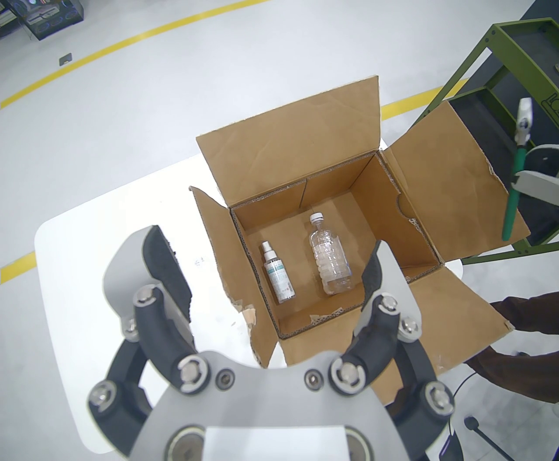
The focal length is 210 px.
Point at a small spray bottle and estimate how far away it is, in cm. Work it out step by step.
Position in the image: (276, 272)
Endpoints: (264, 241), (287, 299)
Size in the image = √((287 − 264)² + (299 − 241)²) = 62 px
Physical size ≈ 14.0 cm
Distance from the camera = focal length × physical size ÷ size in the image = 210 × 14.0 ÷ 62 = 47.4 cm
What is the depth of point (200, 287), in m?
0.49
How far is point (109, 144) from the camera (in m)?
1.28
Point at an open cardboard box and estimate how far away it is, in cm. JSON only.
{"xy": [305, 143], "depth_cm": 34.9}
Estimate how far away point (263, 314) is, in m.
0.31
